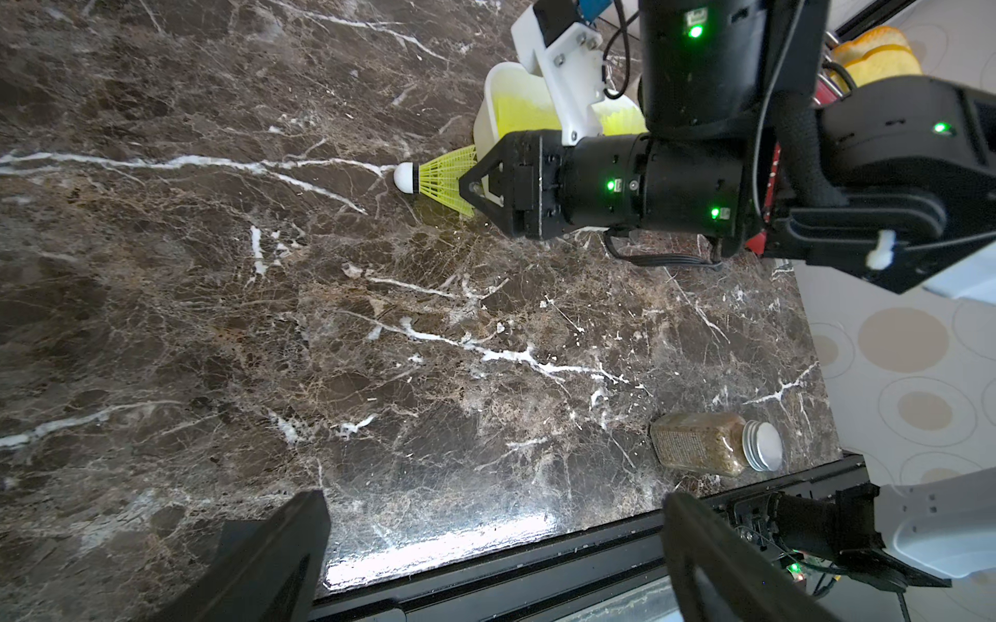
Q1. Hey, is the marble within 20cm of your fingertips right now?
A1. no

